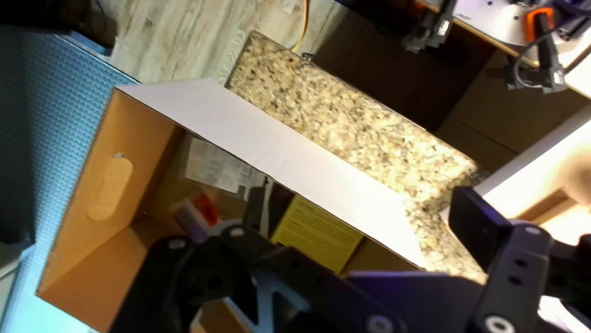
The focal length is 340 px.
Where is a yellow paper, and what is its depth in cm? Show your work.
Pixel: (318, 231)
Edge pixels: (282, 216), (350, 257)
Span in the image = √((350 - 282)² + (257 - 216)²) = 79 px
Physical span ≈ 14.0 cm
Depth = focal length × physical span / span in the image = 340 × 14.0 / 79 = 60.3 cm
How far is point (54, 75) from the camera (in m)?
1.558
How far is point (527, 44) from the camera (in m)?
0.440
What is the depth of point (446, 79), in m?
1.326
